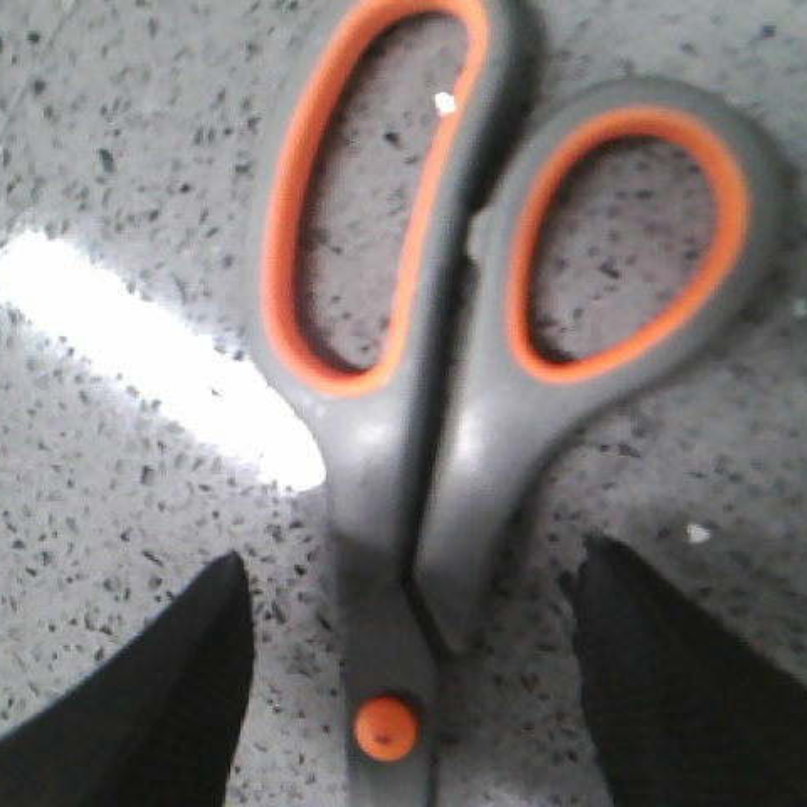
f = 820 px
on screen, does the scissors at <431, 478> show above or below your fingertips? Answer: The scissors at <431, 478> appears above the fingertips in the frame.
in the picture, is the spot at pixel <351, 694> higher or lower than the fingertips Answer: In the picture, the spot at pixel <351, 694> appears lower than the fingertips.
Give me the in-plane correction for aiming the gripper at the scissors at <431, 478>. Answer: Roughly 0.1 cm to the right and 1.0 cm up.
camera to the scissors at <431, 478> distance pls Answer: It's roughly 13.3 cm from the lens.
